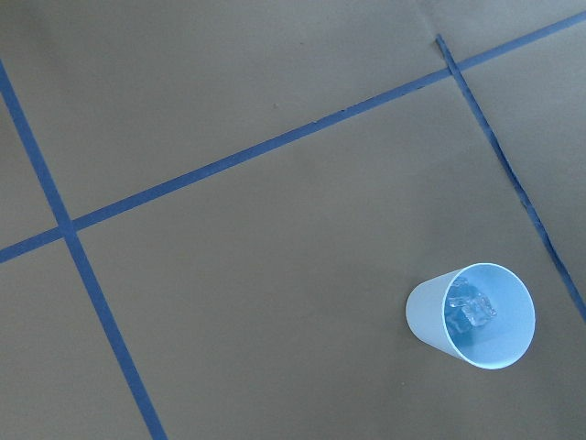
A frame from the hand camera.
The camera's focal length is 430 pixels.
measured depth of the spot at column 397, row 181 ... 40.8 centimeters
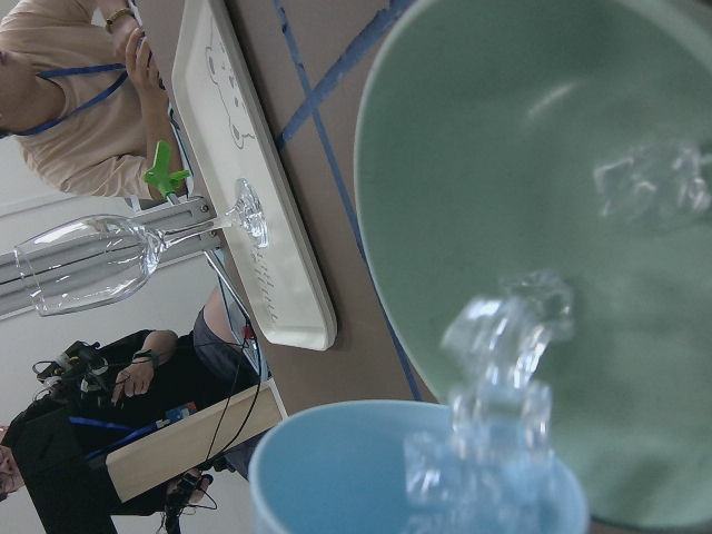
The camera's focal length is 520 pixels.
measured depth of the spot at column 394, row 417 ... 17.3 centimeters
